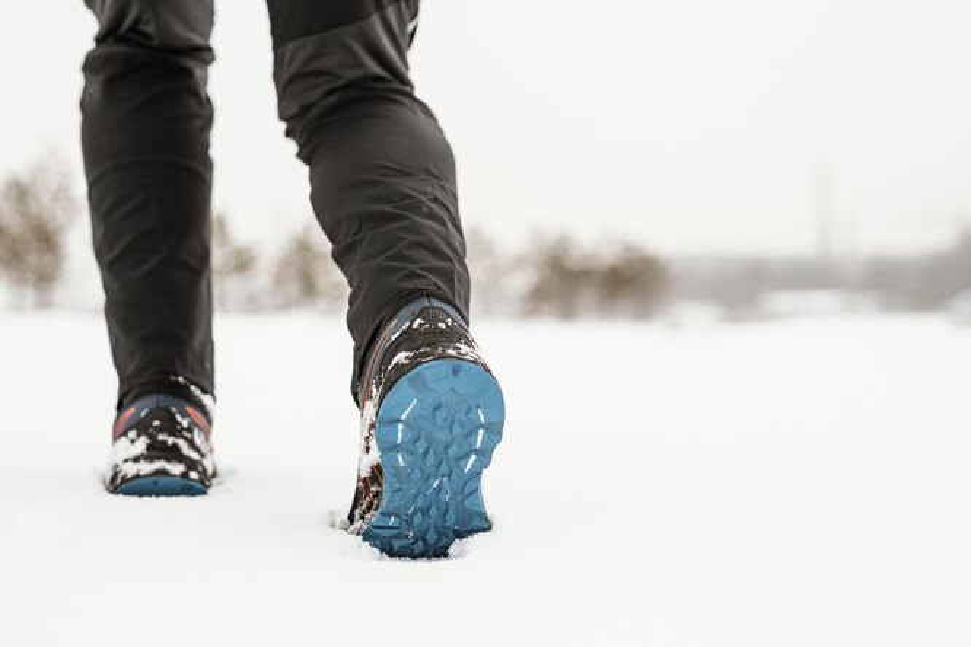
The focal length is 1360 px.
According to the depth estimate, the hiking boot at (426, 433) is 1.3 m from the camera.
